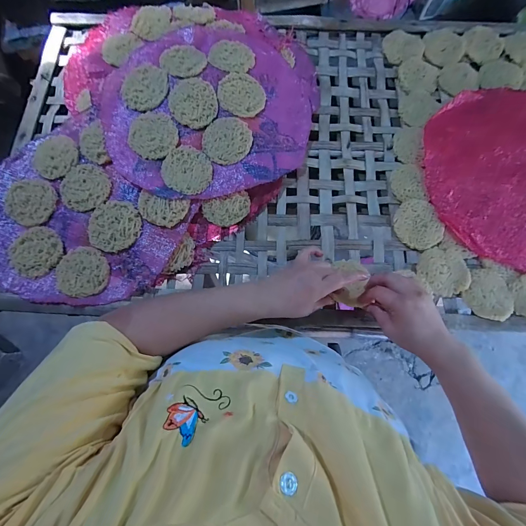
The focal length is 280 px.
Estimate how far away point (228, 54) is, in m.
0.490
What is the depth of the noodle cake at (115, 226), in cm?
43.6
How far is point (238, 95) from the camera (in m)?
0.468
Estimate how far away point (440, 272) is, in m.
0.439
